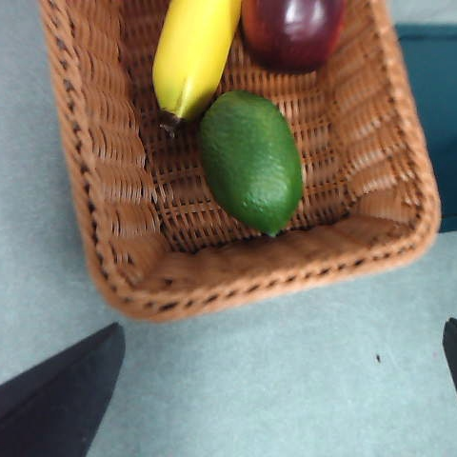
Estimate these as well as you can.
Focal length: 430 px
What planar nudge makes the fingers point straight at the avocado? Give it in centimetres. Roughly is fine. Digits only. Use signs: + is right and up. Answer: (-2, 2)
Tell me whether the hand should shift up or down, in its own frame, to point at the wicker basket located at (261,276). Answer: down
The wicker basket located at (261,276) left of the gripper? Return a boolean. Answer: true
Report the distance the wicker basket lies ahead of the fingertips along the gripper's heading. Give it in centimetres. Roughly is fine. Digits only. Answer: 10
